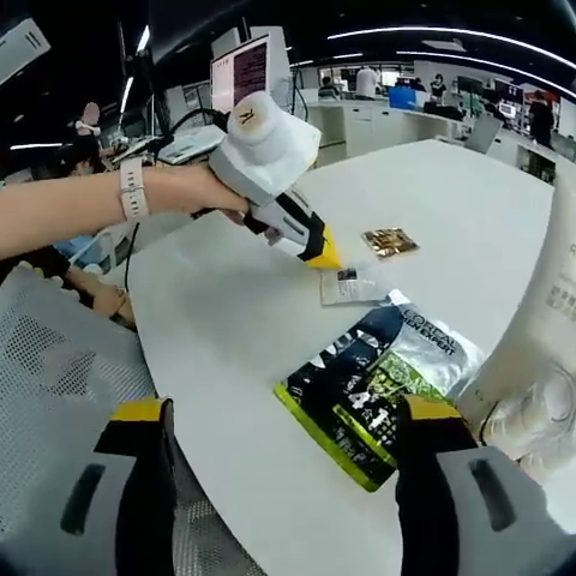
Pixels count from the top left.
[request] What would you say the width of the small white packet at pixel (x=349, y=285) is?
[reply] 6.5cm.
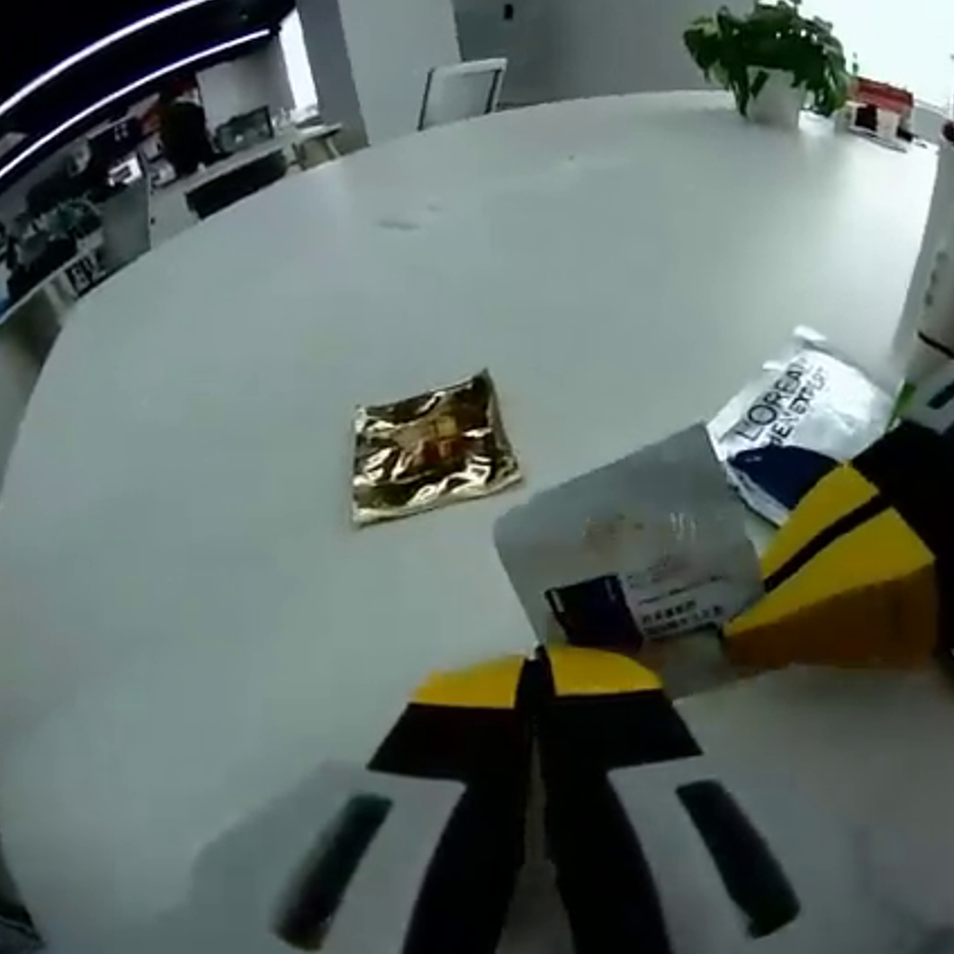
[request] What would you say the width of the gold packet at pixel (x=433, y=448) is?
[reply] 6.3cm.
